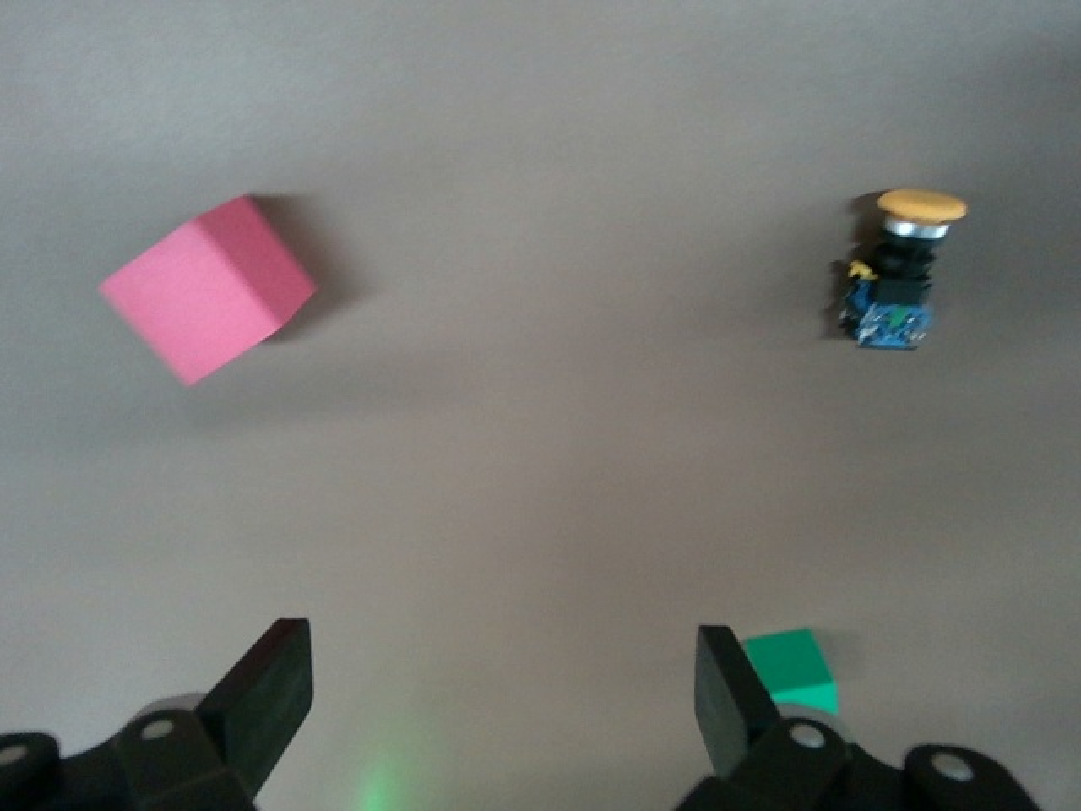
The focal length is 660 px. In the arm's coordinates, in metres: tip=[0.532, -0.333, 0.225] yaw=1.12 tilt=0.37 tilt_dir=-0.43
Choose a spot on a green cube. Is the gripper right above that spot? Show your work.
Green cube: at (789, 663)
Going straight down, the gripper lands at: (523, 341)
Gap right in the image ≈ 0.183 m
Gap up in the image ≈ -0.240 m
Image right, in the arm's axes = (cos(yaw), sin(yaw)) = (cos(1.12), sin(1.12)) = (0.436, 0.900)
Image up, in the arm's axes = (-sin(yaw), cos(yaw)) = (-0.900, 0.436)
Move = gap right · image right + gap up · image up = 0.183 · (0.436, 0.900) + (-0.240) · (-0.900, 0.436) = (0.296, 0.060) m
Target = tip + move = (0.532, -0.333) + (0.296, 0.060) = (0.828, -0.273) m
Length of the move = √(0.296² + 0.060²) = 0.302 m
Lined up (within 0.02 m)? 0.302 ≥ 0.02, so no
